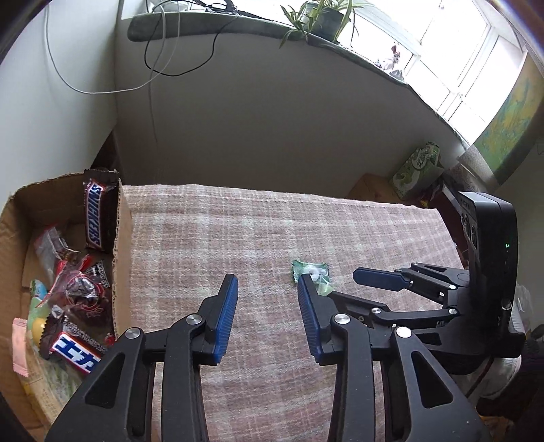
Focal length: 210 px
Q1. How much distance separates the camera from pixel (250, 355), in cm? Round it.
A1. Roughly 16 cm from the viewpoint.

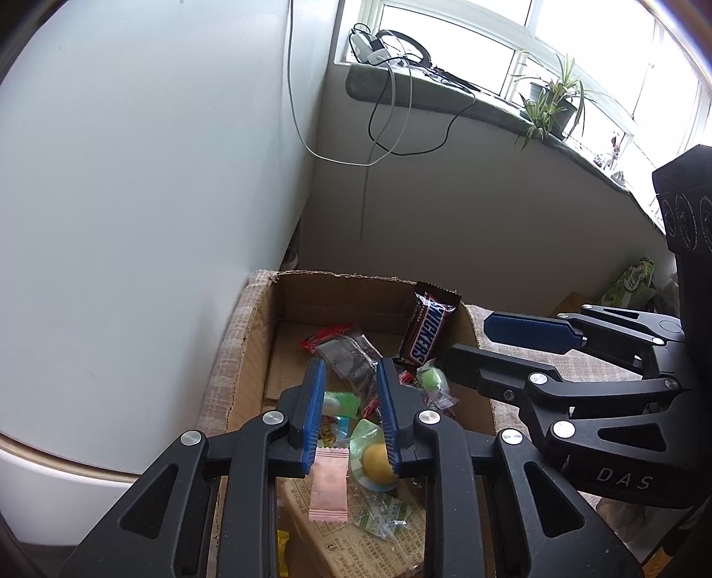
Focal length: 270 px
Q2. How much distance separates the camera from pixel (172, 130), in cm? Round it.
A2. Roughly 10 cm from the viewpoint.

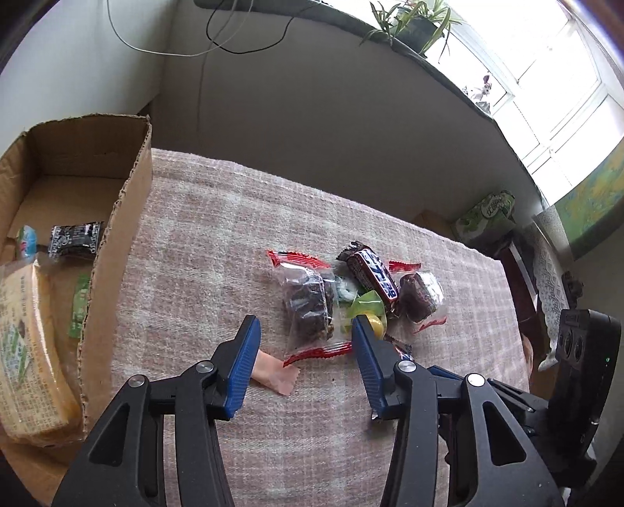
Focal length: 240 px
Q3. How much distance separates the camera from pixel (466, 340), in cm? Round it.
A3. Roughly 25 cm from the viewpoint.

